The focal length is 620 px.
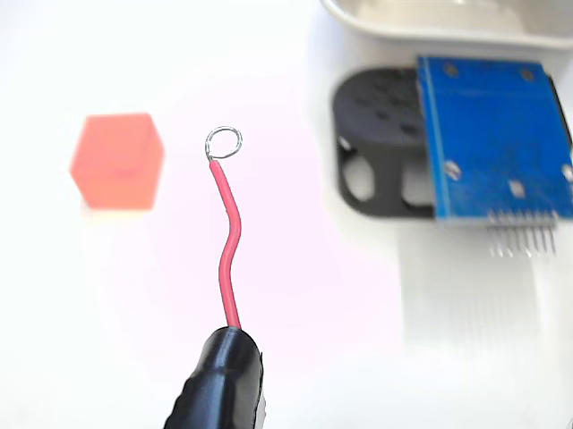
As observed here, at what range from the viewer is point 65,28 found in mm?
494

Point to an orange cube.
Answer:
(119,161)

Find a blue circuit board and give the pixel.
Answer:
(493,134)

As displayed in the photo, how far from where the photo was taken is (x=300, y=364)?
311mm

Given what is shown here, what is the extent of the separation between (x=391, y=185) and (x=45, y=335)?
0.717 feet

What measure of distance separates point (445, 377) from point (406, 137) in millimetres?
126

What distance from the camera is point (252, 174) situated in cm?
38.1

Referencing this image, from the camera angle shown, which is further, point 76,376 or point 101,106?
point 101,106

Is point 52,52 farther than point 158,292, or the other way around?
point 52,52

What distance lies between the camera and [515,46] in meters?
0.331

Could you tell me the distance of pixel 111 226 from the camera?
36.7 centimetres

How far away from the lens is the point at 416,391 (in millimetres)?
297

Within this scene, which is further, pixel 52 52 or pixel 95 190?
pixel 52 52

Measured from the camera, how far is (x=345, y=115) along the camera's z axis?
32.5 centimetres

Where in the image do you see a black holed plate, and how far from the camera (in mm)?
(377, 151), 318 mm

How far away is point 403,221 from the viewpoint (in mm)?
354

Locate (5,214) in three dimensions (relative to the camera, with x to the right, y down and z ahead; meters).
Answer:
(-0.205, -0.002, 0.379)

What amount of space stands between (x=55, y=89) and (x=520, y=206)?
357 mm

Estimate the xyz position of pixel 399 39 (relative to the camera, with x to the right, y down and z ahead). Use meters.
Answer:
(0.054, -0.099, 0.329)

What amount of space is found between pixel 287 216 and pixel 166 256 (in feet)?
0.244

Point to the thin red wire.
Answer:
[230,260]
